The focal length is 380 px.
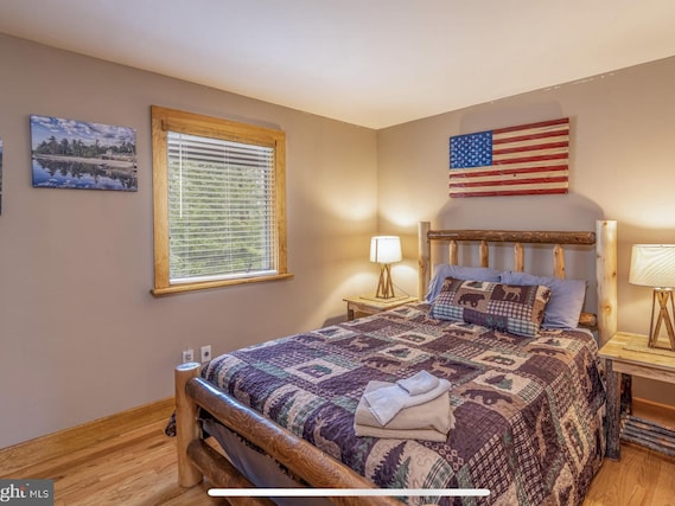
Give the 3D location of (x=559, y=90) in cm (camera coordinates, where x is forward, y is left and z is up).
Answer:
(269, -159, 116)

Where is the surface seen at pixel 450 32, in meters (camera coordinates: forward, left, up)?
(2.01, -0.60, 1.16)

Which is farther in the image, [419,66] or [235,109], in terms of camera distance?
[235,109]

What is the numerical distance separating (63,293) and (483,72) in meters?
2.94

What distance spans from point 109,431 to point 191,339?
0.71 meters

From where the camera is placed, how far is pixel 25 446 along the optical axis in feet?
7.18

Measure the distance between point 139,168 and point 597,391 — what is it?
10.1 feet

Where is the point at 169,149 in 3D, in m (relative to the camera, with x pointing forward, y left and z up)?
(2.68, 1.15, 0.71)

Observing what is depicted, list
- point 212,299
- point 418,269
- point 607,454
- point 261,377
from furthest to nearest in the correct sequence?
point 418,269 > point 212,299 > point 607,454 > point 261,377

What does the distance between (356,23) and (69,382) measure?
258 cm

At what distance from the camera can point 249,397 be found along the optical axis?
1.67 metres

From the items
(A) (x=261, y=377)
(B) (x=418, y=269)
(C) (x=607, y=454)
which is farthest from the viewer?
(B) (x=418, y=269)

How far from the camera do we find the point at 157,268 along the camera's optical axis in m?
2.62

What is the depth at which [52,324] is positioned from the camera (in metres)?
2.27

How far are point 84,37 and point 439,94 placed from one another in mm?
2288

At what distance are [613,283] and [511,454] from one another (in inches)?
65.6

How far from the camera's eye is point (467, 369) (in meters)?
1.78

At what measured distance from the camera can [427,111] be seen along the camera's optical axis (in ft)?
11.1

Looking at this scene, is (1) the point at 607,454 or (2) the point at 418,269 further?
(2) the point at 418,269

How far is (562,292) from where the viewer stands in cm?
245

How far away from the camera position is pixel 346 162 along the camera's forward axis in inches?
148

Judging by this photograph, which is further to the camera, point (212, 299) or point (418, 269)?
point (418, 269)

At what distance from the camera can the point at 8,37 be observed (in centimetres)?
210
